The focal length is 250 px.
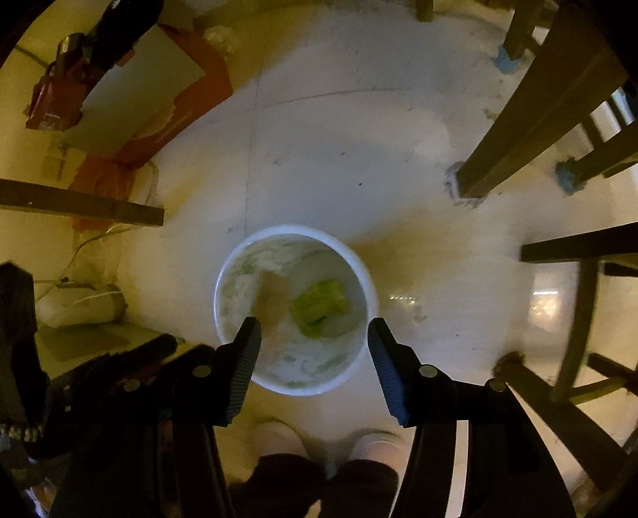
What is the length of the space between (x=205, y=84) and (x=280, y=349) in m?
0.57

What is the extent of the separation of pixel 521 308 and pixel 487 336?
3.37 inches

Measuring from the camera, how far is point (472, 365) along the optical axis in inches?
13.38

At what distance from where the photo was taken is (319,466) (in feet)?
1.37

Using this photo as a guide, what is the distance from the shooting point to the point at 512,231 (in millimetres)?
319

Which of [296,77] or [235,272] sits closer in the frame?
[235,272]

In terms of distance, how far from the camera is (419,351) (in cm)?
36.9

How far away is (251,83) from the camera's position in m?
0.47

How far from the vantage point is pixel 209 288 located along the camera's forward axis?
1.599 ft

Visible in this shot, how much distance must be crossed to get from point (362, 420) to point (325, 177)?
1.509ft

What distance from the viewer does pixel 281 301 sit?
15.37 inches

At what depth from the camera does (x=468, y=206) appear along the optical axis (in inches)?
13.57

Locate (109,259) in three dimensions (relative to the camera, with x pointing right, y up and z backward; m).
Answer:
(-0.665, 0.012, -0.601)

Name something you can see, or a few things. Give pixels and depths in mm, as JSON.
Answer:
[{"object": "bucket", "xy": [298, 230], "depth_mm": 250}, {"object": "box", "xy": [271, 299], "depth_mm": 370}, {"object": "green wrapper", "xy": [319, 306], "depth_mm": 396}]

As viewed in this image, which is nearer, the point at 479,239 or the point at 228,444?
the point at 479,239

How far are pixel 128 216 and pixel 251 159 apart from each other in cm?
30.8

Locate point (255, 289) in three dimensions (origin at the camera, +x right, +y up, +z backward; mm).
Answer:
(-77, -35, -329)

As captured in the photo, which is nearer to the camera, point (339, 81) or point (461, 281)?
point (461, 281)
